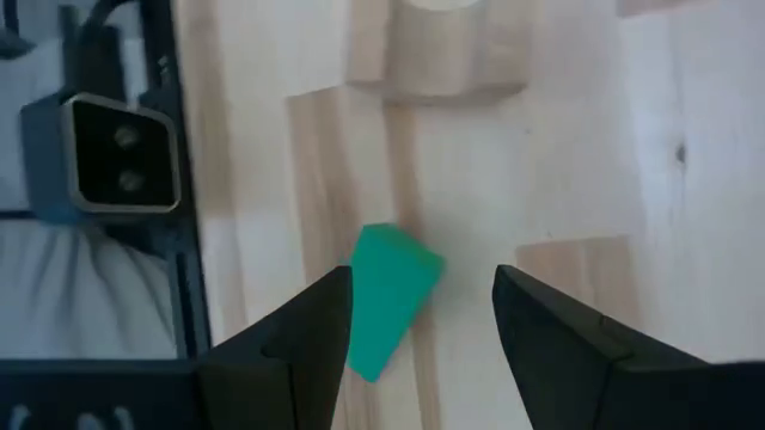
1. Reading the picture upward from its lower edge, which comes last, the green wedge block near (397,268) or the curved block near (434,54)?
The curved block
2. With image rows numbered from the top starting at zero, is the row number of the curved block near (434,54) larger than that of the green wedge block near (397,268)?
No
